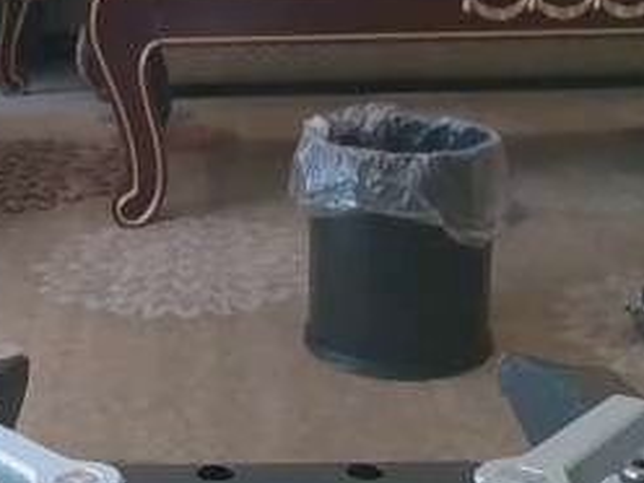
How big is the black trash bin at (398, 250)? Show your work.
True size ≈ 34.4 cm
Edge pixels: (398, 110), (398, 377)
Apparent size = 377 − 110 = 267 px
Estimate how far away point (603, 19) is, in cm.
173.6
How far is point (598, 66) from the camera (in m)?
2.94
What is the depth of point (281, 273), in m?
1.53
